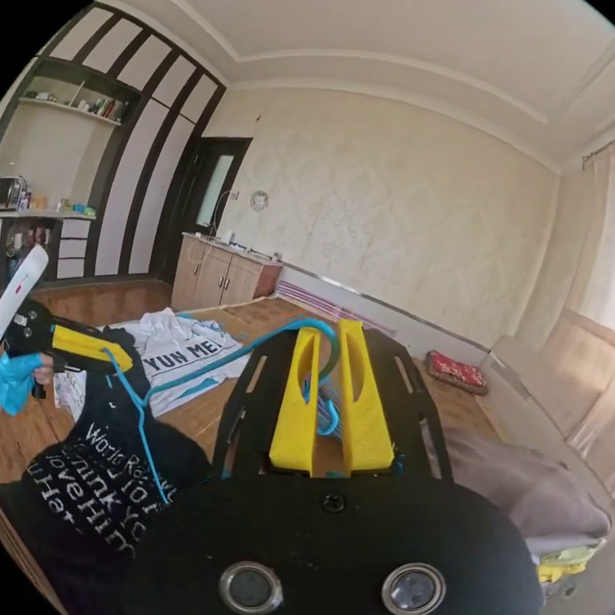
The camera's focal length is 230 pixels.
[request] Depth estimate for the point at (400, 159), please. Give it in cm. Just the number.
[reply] 208.5
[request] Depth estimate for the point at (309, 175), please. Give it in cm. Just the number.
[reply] 245.1
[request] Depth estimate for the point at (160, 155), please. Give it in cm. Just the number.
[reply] 251.8
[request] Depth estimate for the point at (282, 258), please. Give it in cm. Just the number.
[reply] 265.4
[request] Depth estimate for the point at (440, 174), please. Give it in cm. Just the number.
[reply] 196.3
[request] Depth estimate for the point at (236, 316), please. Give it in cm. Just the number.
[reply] 164.9
